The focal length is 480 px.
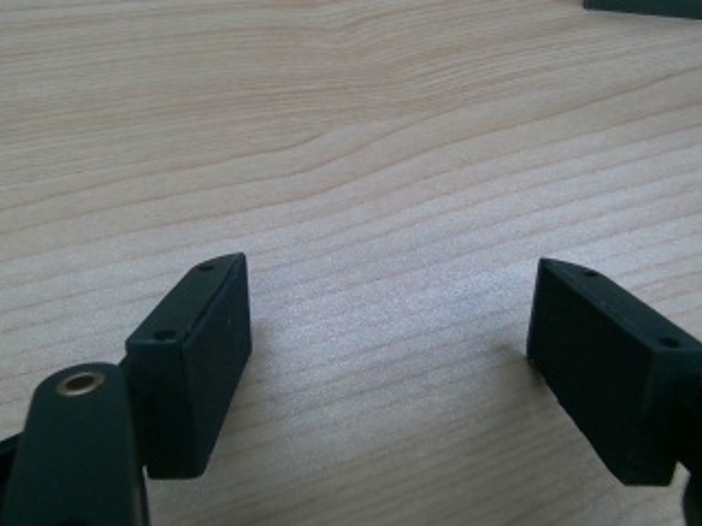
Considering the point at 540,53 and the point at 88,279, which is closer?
the point at 88,279

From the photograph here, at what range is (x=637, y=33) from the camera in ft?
0.562

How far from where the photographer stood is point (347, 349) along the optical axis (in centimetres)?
11.0

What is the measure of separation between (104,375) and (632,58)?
18.7 centimetres

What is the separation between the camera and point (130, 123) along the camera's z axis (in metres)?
0.141

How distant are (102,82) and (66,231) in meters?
0.056

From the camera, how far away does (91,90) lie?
0.483ft

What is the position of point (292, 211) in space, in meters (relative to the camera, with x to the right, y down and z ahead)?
(-0.016, -0.014, 0.128)

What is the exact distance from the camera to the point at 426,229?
127mm

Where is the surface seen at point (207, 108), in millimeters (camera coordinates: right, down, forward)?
(-44, -48, 146)

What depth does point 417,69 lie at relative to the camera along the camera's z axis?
0.158 metres

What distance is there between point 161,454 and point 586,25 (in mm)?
192

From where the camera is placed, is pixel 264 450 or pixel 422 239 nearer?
pixel 264 450

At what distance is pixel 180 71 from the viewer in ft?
0.502

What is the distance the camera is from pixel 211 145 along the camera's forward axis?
0.454ft

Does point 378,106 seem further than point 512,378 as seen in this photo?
Yes

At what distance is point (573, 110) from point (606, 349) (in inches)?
4.10
